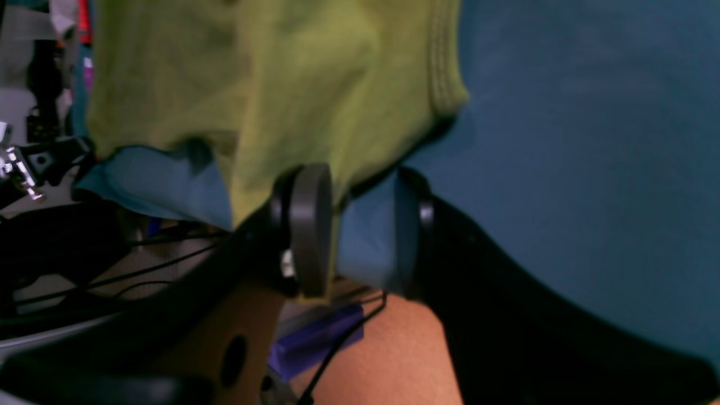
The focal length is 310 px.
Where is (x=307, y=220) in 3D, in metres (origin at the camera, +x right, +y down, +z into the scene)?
(-0.015, 0.005, 0.086)

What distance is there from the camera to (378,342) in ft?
3.600

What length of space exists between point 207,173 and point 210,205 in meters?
0.026

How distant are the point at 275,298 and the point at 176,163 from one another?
25.0 centimetres

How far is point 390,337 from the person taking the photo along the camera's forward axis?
3.485 ft

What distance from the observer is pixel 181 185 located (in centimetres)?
27.8

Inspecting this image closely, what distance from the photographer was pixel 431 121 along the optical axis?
103mm

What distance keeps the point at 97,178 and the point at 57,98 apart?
294mm

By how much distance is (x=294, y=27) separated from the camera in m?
0.121

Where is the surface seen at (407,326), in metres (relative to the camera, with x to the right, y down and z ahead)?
(0.153, 0.407, 1.015)

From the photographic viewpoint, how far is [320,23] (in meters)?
0.116

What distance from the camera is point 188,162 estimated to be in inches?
10.47

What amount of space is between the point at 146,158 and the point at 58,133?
43.7 centimetres

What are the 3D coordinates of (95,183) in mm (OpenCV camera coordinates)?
(-389, -29, 447)

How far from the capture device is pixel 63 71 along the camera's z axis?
0.577m

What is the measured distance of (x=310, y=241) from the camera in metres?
0.086
